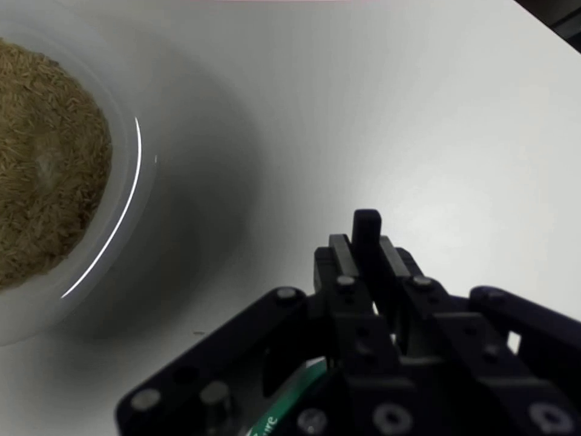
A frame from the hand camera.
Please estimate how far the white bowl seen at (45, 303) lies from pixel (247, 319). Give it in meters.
0.208

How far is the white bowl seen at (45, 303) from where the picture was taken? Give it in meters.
0.258

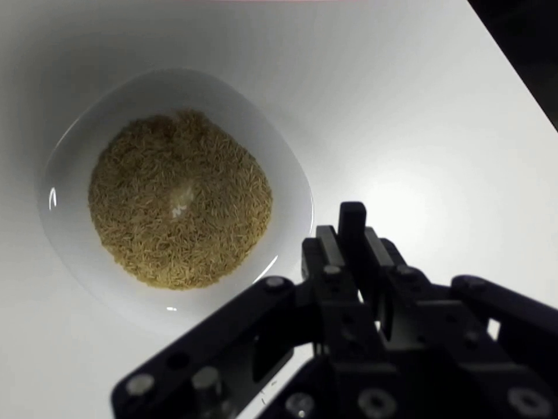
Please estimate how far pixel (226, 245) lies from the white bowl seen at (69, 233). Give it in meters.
0.136

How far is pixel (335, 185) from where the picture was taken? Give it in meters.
0.376

